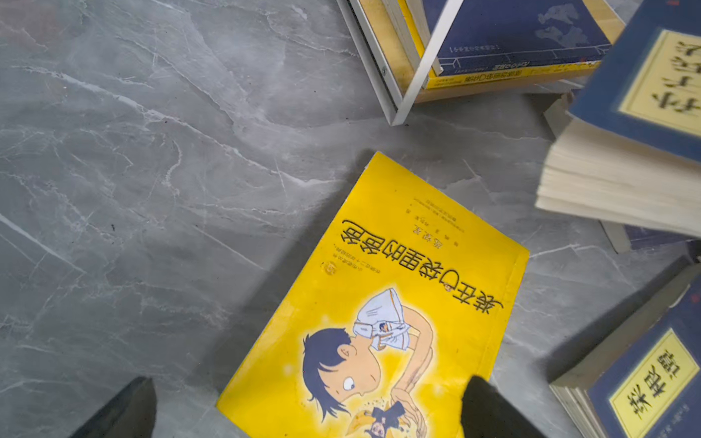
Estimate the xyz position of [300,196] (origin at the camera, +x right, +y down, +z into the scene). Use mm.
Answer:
(-44, -18, 276)

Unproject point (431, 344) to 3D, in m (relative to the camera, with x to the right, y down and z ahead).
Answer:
(0.053, 0.080, 0.239)

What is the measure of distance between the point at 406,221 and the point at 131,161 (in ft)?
0.75

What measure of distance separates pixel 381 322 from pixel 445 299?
52 mm

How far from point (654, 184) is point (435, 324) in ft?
0.47

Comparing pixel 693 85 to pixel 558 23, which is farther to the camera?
pixel 558 23

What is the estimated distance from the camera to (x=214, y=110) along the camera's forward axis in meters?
0.29

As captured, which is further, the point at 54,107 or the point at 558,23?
the point at 558,23

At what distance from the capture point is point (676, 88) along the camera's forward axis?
0.518 feet

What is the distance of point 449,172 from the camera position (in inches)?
12.50

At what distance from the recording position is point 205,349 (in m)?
0.22

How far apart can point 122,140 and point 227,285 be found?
15.0 cm

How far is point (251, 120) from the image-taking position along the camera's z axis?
294 mm

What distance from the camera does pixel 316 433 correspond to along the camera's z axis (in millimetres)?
199

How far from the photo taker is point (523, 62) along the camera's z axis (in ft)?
1.01

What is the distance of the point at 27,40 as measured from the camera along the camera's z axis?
27.5cm

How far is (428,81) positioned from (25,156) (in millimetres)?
335

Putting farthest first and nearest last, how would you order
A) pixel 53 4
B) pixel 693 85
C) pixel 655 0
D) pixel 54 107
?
pixel 53 4
pixel 54 107
pixel 655 0
pixel 693 85

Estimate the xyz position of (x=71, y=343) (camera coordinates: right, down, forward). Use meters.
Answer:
(-0.182, 0.076, 0.200)

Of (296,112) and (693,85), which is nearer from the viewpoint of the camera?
(693,85)

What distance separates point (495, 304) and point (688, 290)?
16.3 cm

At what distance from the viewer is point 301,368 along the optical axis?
0.21m

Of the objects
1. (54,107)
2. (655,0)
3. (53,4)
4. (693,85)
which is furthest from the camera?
(53,4)
